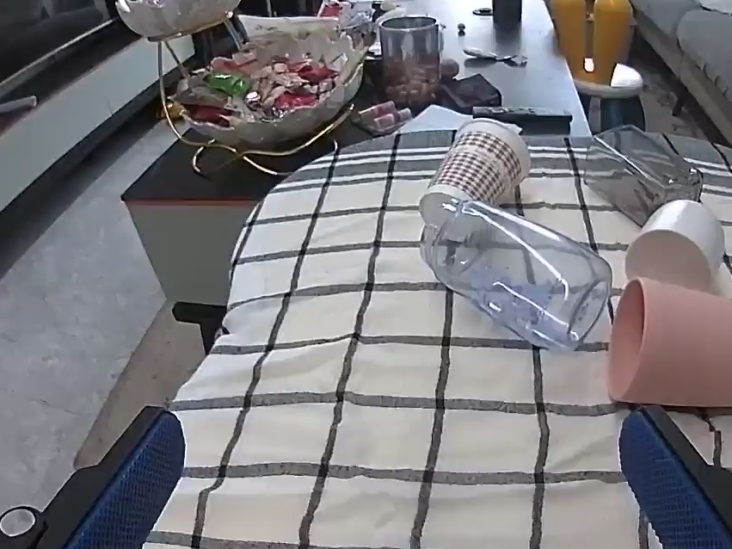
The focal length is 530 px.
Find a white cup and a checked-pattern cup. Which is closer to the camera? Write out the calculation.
White cup: pixel (675, 243), depth ≈ 32.3 cm
Checked-pattern cup: pixel (482, 171), depth ≈ 41.5 cm
Depths: 32.3 < 41.5
Answer: white cup
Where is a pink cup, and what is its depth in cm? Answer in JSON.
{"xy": [701, 343], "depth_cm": 25.6}
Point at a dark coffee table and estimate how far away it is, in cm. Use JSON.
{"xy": [541, 85], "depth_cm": 93.4}
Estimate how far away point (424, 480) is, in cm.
27.2
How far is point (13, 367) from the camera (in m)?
1.001
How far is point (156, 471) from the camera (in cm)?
9.0
